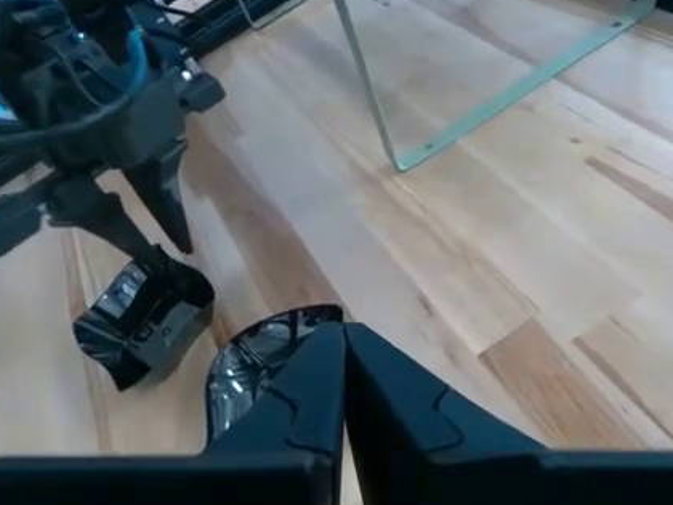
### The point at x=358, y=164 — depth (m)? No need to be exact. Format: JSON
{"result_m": 0.41}

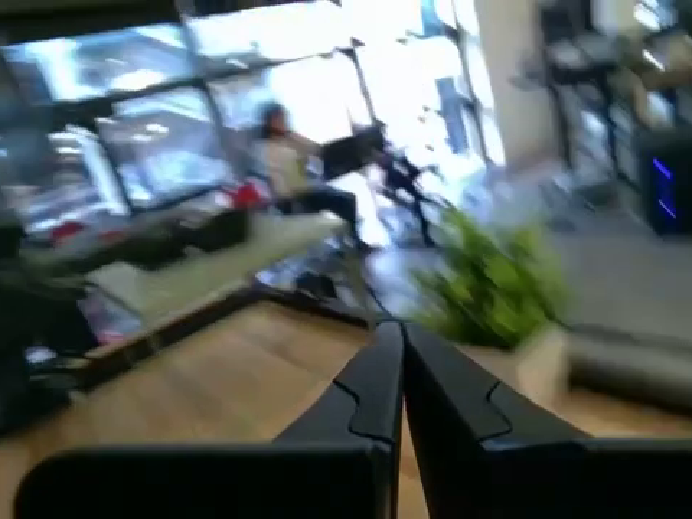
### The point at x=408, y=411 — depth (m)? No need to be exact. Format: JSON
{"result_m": 0.09}

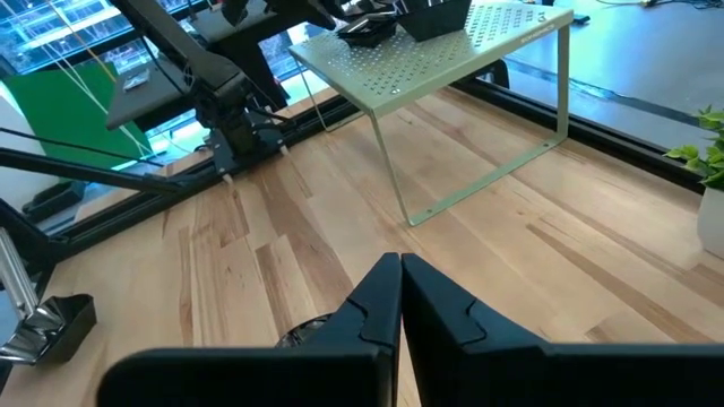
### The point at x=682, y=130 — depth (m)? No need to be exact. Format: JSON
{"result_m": 1.60}

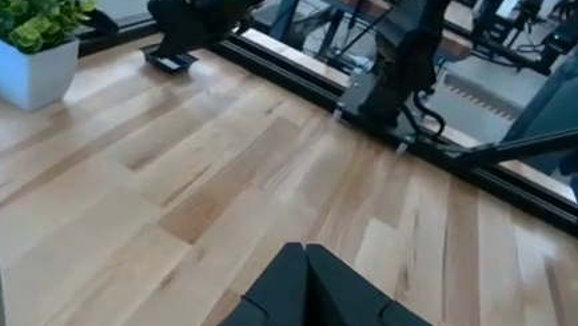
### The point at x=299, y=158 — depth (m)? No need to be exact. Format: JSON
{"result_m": 0.54}

